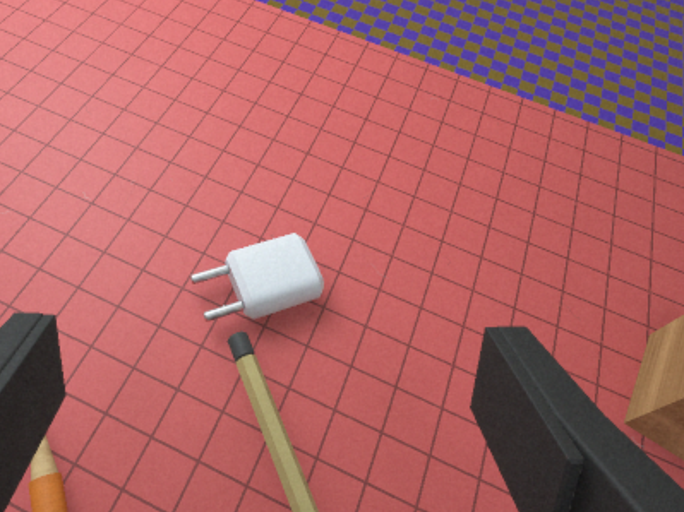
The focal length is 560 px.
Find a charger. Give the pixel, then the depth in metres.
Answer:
[268, 278], 0.246 metres

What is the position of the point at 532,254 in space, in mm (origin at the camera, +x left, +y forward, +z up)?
(-95, 304, 2)

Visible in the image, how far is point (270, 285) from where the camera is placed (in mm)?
244

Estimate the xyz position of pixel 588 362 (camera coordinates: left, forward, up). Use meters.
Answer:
(-0.110, 0.278, -0.047)

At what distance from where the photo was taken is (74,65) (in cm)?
30.6

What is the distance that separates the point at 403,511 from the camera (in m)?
0.227

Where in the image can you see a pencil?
(292, 476)

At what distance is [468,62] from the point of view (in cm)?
142.7

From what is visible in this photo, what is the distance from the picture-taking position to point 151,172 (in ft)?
0.919

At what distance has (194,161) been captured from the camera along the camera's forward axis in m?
0.289

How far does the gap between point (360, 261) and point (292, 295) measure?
1.86 inches

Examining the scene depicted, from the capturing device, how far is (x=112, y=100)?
0.299 metres

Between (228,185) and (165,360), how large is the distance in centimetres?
9.7

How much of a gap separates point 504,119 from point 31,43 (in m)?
0.289

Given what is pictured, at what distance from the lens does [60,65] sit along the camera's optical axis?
0.997 feet
